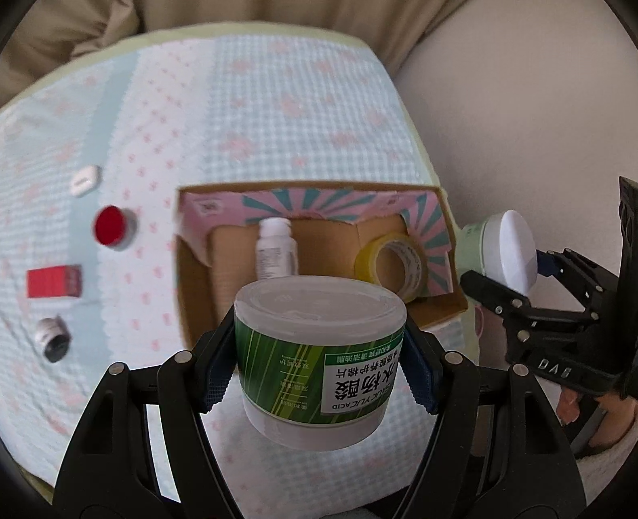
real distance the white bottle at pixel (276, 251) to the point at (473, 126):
538 mm
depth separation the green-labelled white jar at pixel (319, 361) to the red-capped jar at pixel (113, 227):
159 mm
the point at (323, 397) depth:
75 mm
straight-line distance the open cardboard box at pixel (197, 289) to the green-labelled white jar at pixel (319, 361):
204 mm
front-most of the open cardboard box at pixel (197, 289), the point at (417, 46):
The open cardboard box at pixel (197, 289)
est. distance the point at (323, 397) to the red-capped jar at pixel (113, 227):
314 mm
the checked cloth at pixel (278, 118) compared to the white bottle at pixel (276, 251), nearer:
The white bottle
